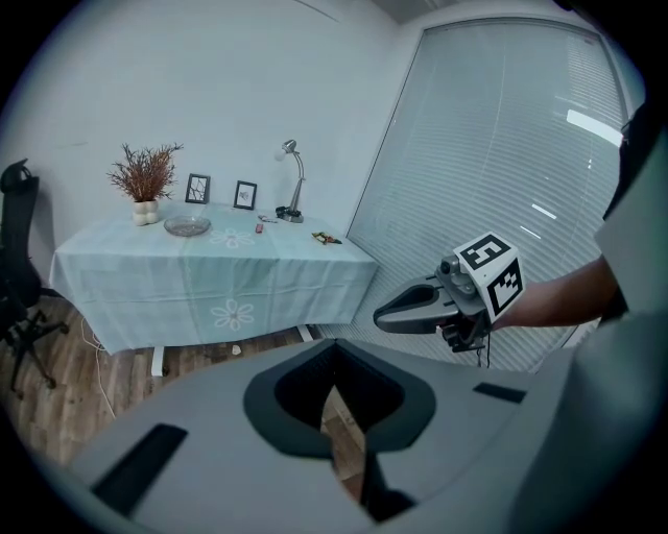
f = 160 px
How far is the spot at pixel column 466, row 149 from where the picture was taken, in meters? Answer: 0.436 metres
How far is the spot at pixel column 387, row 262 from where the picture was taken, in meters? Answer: 0.751 metres
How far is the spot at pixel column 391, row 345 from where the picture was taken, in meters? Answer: 0.711 metres
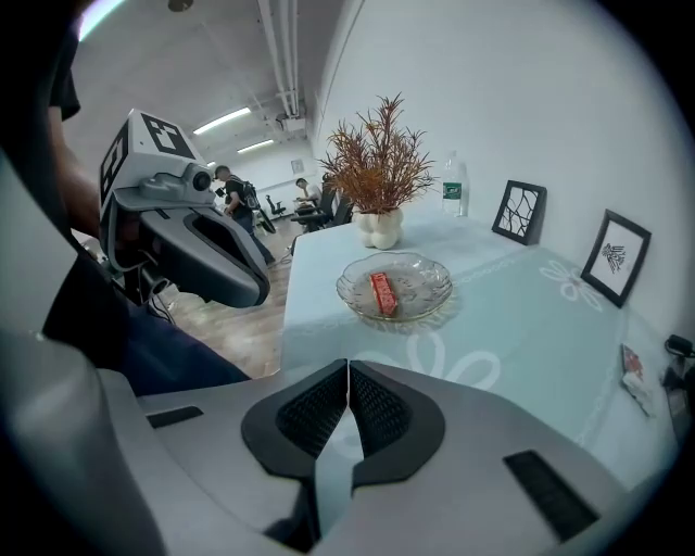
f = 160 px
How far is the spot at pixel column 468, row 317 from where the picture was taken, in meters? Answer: 0.170 metres
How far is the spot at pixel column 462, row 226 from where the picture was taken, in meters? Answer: 0.419 metres
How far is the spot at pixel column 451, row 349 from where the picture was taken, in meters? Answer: 0.144 metres
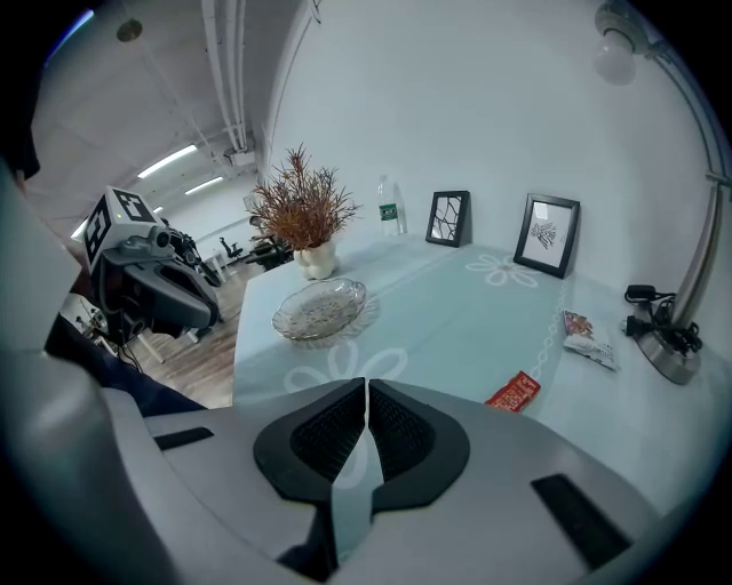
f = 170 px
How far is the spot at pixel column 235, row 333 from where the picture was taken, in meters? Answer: 1.653 metres
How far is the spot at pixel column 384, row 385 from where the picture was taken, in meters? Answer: 0.094 metres
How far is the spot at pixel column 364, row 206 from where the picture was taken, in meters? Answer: 0.818 metres
